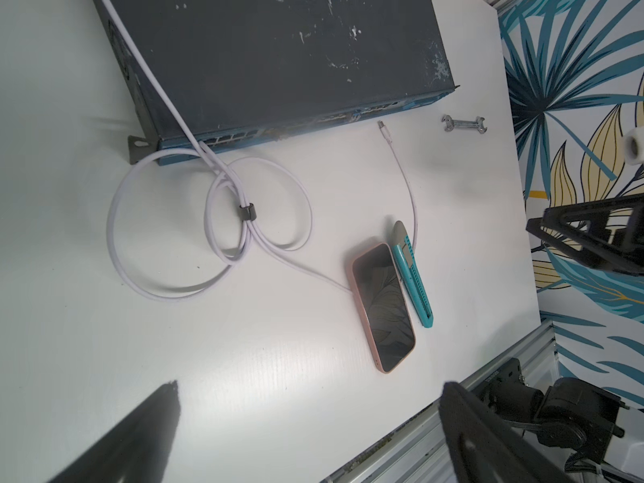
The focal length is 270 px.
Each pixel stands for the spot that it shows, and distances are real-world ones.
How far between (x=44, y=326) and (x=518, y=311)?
73.6 centimetres

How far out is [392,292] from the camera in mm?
364

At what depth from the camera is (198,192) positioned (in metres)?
0.247

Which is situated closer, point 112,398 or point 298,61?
point 112,398

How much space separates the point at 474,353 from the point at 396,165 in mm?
334

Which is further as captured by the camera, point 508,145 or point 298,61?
point 508,145

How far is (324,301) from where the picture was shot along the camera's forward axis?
1.038 feet

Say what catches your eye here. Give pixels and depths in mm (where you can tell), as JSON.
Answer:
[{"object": "charging cable", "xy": [244, 226]}, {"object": "small wrench", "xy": [464, 124], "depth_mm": 524}]

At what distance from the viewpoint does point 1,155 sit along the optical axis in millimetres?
175

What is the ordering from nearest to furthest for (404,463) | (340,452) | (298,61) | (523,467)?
(523,467)
(298,61)
(340,452)
(404,463)

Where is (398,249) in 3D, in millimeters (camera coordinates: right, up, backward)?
(104, -10, -377)

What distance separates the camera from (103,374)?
19.7cm

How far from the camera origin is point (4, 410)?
0.166 meters

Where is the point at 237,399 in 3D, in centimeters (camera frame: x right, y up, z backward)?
(-8.0, -13.9, -25.1)

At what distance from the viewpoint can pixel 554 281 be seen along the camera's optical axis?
666 millimetres

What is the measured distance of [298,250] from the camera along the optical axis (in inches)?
11.87

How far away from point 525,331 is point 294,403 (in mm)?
558

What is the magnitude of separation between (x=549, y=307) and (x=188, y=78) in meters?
0.851
